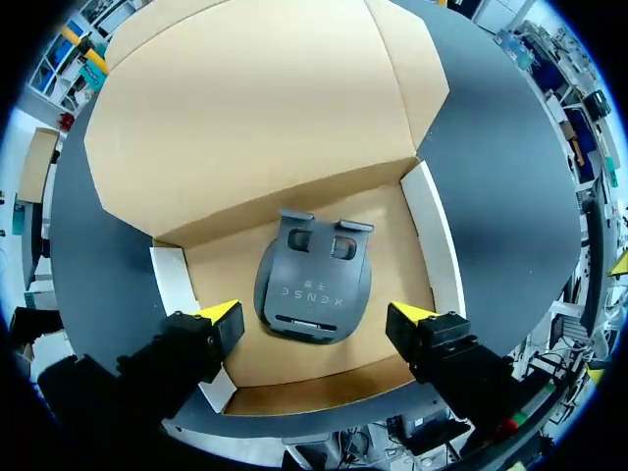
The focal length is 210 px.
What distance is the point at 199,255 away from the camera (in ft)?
0.48

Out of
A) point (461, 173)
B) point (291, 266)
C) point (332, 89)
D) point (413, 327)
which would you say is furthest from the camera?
point (461, 173)

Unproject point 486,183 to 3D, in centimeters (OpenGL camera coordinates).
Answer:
(16.9, 4.7, -15.0)

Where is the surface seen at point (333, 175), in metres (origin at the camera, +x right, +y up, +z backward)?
(0.009, 0.030, -0.110)

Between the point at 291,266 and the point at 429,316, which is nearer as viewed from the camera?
the point at 429,316

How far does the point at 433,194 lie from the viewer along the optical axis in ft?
0.35

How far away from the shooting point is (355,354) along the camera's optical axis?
13.8cm

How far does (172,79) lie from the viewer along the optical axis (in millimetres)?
73

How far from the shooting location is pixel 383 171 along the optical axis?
0.398ft

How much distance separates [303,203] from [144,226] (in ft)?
0.37

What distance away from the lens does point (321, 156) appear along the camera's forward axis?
10.4cm

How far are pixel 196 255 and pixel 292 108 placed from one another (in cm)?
13.0

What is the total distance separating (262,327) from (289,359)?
0.112 feet

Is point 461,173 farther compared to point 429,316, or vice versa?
point 461,173

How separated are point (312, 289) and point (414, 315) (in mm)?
65

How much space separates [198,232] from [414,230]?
157 mm

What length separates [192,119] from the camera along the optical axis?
3.37 inches

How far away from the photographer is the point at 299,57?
81mm

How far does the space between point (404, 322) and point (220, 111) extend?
0.14 m

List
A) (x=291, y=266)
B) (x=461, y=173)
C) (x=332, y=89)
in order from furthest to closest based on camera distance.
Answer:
(x=461, y=173)
(x=291, y=266)
(x=332, y=89)

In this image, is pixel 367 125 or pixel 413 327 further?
pixel 367 125

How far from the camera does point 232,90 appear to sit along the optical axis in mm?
83

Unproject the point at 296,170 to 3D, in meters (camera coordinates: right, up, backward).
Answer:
(-0.010, 0.032, -0.106)
